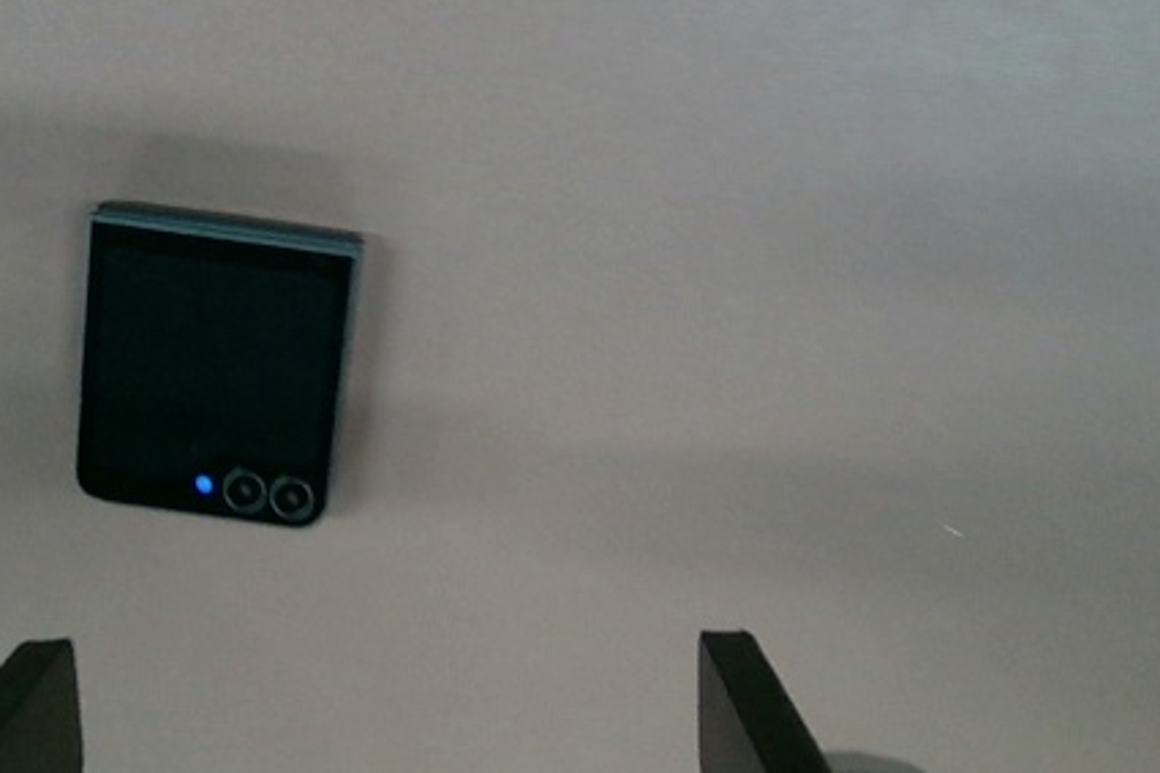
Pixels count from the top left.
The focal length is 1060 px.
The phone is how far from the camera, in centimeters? 28.1 centimetres
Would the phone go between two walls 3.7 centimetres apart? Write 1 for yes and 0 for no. 0
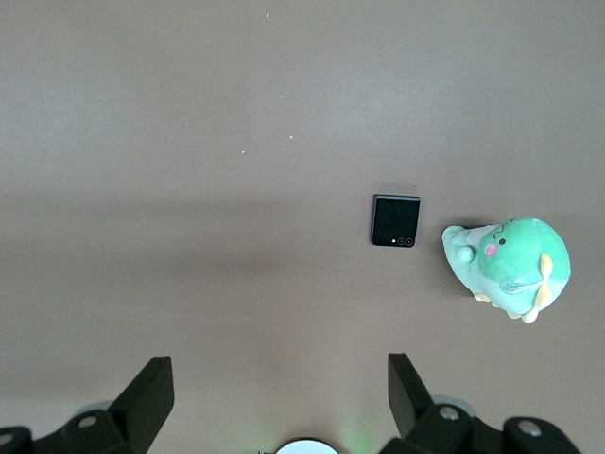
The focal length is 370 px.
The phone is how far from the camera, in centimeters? 59.4 centimetres
